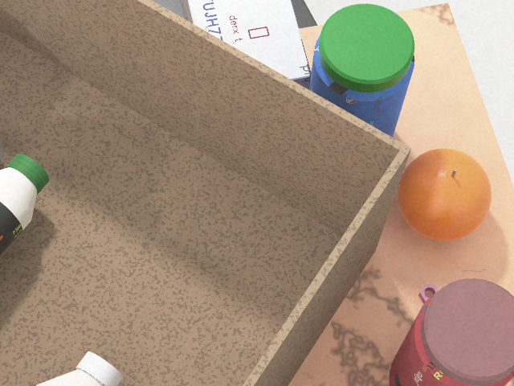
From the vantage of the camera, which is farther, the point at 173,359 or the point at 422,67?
the point at 422,67

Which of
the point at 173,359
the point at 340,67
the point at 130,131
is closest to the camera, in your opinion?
the point at 340,67

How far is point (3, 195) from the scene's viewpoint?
0.703 metres

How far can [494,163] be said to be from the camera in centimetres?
79.7

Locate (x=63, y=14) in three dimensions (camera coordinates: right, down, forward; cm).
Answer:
(-14.2, -13.0, 73.6)

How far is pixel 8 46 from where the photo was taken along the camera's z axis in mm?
829

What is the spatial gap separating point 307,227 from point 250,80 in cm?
16.1

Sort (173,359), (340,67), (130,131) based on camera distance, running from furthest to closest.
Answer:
(130,131), (173,359), (340,67)

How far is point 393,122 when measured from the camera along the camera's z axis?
2.416 ft

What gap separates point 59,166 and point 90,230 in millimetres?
61

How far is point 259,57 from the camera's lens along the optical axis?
0.754 metres

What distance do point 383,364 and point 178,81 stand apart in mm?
251

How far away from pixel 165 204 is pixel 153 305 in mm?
81

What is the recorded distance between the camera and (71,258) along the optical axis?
2.470ft

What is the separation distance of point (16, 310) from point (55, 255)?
0.163 feet

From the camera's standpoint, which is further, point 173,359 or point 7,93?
point 7,93

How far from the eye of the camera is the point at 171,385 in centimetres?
71.4

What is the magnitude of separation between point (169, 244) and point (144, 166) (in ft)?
0.225

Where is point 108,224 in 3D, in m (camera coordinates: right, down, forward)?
(-0.113, 0.024, 0.765)

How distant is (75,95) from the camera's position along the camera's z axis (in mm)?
811

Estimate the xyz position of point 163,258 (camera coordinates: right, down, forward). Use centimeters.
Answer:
(-7.0, 4.9, 75.4)

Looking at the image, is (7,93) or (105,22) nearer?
(105,22)

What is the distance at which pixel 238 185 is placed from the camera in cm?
78.1
